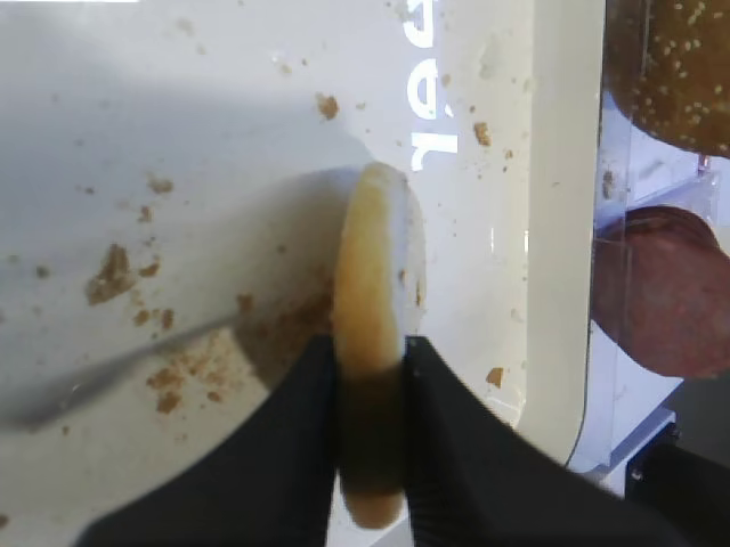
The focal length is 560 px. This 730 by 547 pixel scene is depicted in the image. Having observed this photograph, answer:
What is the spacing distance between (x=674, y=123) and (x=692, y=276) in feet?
0.197

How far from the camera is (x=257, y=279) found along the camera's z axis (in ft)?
0.500

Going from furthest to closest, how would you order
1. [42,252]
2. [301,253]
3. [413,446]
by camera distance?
[301,253]
[42,252]
[413,446]

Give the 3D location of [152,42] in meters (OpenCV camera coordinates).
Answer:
(-0.047, -0.045, 0.124)

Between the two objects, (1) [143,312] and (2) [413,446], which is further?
(1) [143,312]

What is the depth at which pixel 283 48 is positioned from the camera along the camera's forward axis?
5.70 inches

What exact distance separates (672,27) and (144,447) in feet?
0.718

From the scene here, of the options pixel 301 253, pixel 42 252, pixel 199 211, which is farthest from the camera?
pixel 301 253

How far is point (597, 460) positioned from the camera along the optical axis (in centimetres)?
27.0

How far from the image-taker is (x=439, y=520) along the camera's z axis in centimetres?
7.0

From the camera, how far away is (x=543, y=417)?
25.9cm

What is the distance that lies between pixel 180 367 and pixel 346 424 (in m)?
0.058

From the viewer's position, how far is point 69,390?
126 millimetres

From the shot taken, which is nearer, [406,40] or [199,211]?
[199,211]

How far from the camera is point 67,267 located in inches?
4.76

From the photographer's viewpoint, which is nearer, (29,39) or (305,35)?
(29,39)

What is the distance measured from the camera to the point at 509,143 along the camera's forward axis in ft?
0.711

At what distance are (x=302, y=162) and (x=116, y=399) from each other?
7.6 cm

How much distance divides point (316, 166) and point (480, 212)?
0.263ft

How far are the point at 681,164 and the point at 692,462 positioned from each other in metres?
0.262

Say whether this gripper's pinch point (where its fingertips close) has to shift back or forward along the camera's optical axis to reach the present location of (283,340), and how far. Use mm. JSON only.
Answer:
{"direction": "forward", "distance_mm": 41}

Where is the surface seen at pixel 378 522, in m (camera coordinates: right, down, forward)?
(0.002, 0.054, 0.110)

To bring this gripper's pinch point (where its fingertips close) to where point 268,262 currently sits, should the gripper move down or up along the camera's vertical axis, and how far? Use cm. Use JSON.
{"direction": "up", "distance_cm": 2.4}

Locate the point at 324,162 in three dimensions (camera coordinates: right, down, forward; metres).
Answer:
(-0.012, -0.024, 0.160)

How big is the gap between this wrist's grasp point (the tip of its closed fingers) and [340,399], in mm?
17

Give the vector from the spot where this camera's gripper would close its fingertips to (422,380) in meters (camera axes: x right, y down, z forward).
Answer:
(0.009, -0.005, -0.026)

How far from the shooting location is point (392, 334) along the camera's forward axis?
10.4 centimetres
